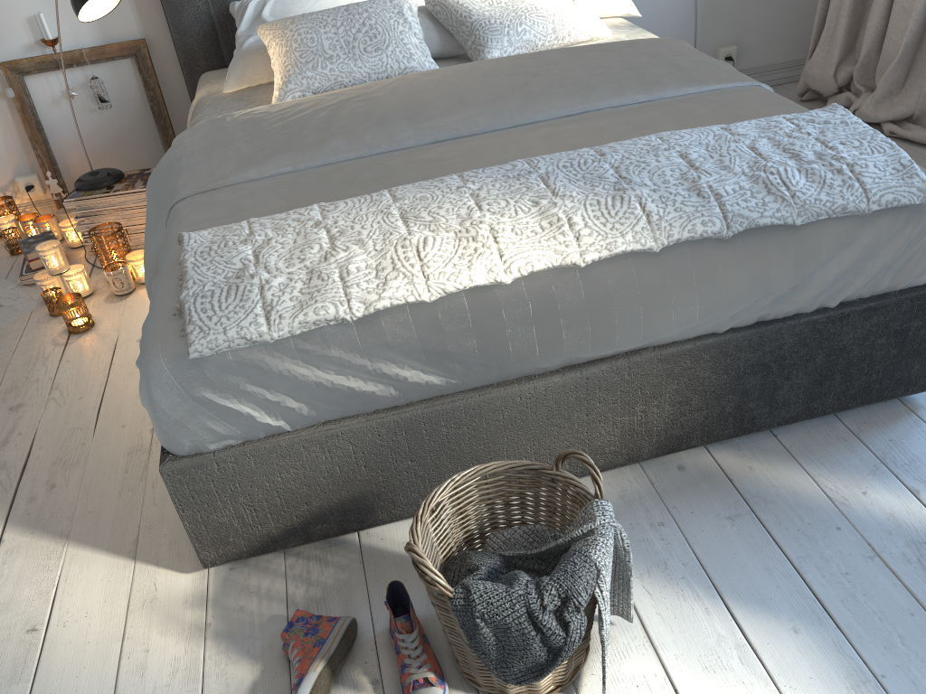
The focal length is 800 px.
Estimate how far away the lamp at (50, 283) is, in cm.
270.3
